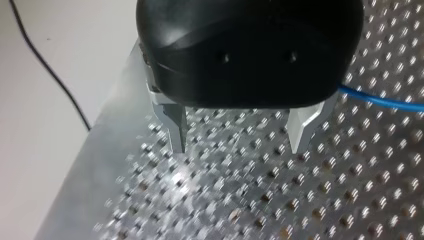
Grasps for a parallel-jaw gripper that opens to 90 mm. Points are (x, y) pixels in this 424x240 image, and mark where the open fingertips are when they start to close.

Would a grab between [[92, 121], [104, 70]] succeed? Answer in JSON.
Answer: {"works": false, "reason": "finger_hits_object"}

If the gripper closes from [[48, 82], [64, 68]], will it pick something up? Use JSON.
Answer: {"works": true}

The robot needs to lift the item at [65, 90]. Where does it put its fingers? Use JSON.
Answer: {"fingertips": [[43, 76], [58, 62]]}

